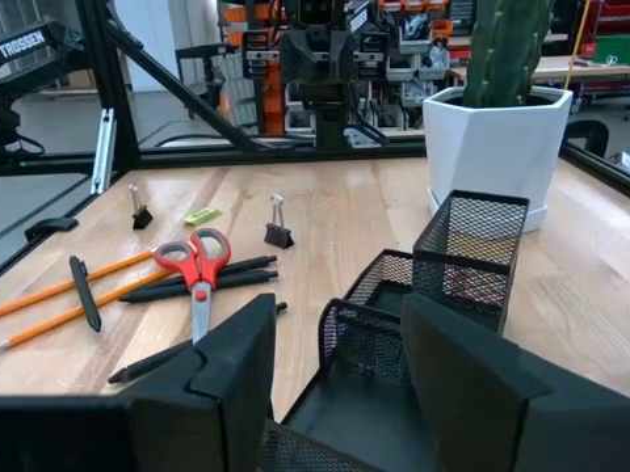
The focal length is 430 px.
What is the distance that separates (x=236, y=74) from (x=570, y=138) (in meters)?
2.254

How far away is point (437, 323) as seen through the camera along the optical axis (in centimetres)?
8.7

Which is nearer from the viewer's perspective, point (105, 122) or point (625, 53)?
point (105, 122)

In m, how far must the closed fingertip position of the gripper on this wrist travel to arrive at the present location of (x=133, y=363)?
0.258

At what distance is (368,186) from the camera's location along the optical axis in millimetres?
610

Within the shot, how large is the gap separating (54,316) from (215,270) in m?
0.146

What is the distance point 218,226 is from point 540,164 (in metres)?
0.351

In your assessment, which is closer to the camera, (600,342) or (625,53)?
(600,342)

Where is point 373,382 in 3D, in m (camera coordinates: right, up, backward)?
(0.039, -0.098, -0.285)

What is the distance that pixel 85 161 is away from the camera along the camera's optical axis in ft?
2.406

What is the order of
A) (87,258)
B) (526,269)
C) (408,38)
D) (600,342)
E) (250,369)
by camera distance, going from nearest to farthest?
(250,369), (600,342), (526,269), (87,258), (408,38)

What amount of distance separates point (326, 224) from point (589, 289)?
0.267 meters

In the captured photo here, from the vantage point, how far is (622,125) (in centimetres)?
367.2

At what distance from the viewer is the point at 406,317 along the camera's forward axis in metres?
0.103

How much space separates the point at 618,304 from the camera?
0.353 meters

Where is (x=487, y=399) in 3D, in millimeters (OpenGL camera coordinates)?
(27, -26, -68)

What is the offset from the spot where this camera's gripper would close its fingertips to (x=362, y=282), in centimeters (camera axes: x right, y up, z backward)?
(2.9, -1.5, -20.6)

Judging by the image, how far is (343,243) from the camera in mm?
465

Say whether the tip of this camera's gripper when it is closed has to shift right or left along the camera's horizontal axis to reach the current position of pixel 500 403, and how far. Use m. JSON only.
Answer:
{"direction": "right", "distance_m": 0.022}

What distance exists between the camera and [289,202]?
22.59 inches

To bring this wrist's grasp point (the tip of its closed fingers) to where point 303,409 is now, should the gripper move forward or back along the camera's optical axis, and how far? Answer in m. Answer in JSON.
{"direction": "forward", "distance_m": 0.158}

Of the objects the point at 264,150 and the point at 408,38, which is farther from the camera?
the point at 408,38

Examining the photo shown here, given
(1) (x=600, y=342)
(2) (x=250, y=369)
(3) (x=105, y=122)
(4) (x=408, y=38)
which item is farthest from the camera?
(4) (x=408, y=38)

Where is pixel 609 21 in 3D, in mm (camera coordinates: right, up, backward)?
(2586, 1888, -3825)

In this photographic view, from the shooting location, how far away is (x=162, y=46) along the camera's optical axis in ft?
14.139

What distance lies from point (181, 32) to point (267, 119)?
2616 millimetres

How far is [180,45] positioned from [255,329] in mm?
5102
